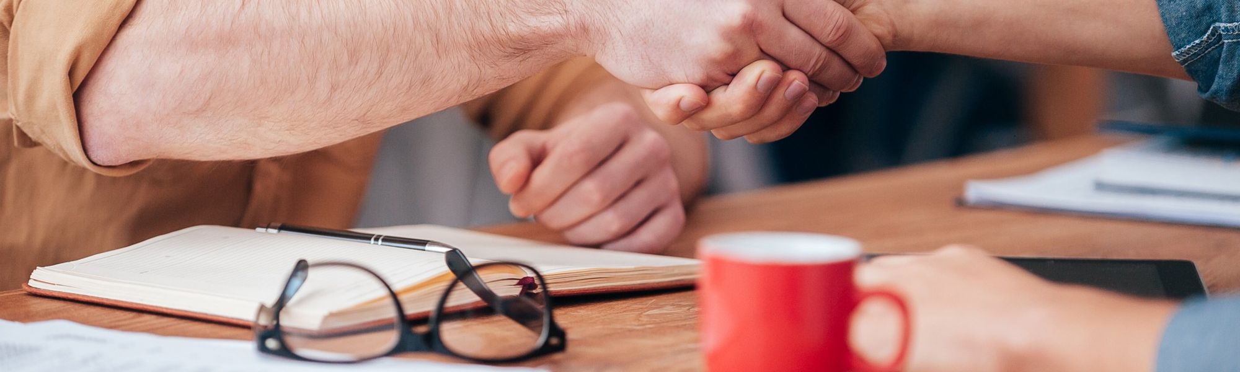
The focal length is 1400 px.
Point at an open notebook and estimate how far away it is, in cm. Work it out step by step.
Pixel: (269, 259)
Edges: (31, 274), (695, 264)
Size in pixels = sqrt((695 - 31)**2 + (274 - 264)**2) = 664 px
Real size ~ 34.5 cm
Depth = focal length * real size / size in pixels = 1400 * 34.5 / 664 = 72.7 cm
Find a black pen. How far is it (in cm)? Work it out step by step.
Pixel: (357, 235)
Edges: (255, 228), (454, 248)
Size in pixels = sqrt((454 - 255)**2 + (248 - 228)**2) = 200 px
Real size ~ 10.7 cm
Depth = focal length * real size / size in pixels = 1400 * 10.7 / 200 = 74.9 cm
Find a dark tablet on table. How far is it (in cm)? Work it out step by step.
Pixel: (1121, 275)
Edges: (870, 255), (1203, 285)
Size in pixels = sqrt((1203 - 870)**2 + (285 - 255)**2) = 334 px
Real size ~ 18.3 cm
Depth = focal length * real size / size in pixels = 1400 * 18.3 / 334 = 76.7 cm
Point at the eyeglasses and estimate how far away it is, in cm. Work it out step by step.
Pixel: (383, 326)
Edges: (256, 316), (549, 314)
Size in pixels = sqrt((549 - 256)**2 + (316 - 314)**2) = 293 px
Real size ~ 13.1 cm
Depth = focal length * real size / size in pixels = 1400 * 13.1 / 293 = 62.6 cm
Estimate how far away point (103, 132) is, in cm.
81.5
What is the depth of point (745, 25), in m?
0.823
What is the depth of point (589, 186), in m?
0.908
